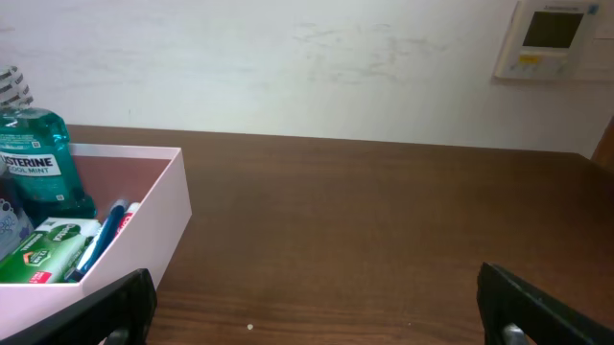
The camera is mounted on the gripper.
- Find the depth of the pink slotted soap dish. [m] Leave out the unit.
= no pink slotted soap dish visible
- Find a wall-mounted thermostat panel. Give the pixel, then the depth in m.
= (547, 38), 0.510 meters
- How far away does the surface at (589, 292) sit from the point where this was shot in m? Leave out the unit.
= 0.315
